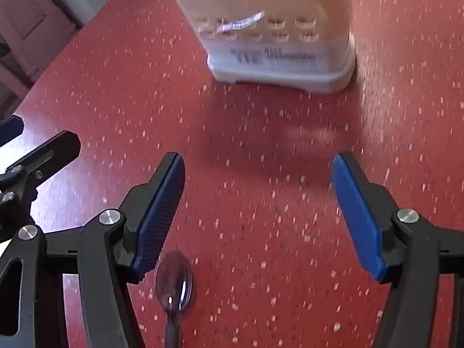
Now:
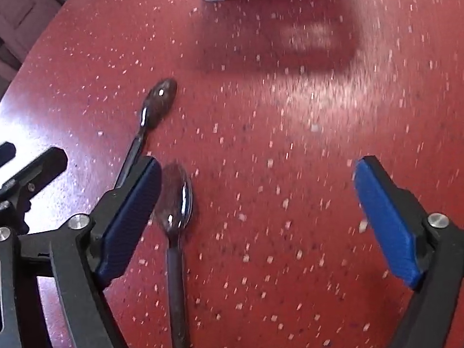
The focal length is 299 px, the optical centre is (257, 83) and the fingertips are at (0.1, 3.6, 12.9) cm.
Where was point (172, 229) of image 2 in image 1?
[171, 309]
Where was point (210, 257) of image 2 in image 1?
[203, 334]
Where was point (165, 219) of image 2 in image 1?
[165, 300]
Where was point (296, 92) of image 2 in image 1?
[294, 201]
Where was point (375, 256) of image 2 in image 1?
out of view
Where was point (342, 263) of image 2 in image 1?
out of view
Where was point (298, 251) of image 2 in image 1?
[280, 340]
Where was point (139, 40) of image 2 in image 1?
[147, 109]
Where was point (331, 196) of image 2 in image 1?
[314, 300]
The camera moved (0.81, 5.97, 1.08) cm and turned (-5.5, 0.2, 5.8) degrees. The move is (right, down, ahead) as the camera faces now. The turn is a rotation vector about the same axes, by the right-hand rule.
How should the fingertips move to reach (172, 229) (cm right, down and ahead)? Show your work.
In image 1: (171, 309)
Lens distortion: too large to triangulate
Estimated depth ≈ 17.2 cm
Right of the camera ≈ -5.5 cm
Down from the camera ≈ 9.5 cm
From the fingertips = (right, down, depth) - fingertips = (-5.5, 9.5, 17.2) - (0.1, 3.6, 12.9) = (-5.6, 5.9, 4.3) cm
Between the fingers? no
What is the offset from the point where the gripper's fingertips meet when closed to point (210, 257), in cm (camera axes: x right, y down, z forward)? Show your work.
In image 1: (203, 334)
Lens distortion: too large to triangulate
Estimated depth ≈ 16.3 cm
Right of the camera ≈ -3.0 cm
Down from the camera ≈ 10.9 cm
From the fingertips = (right, down, depth) - fingertips = (-3.0, 10.9, 16.3) - (0.1, 3.6, 12.9) = (-3.1, 7.3, 3.4) cm
Between the fingers? no
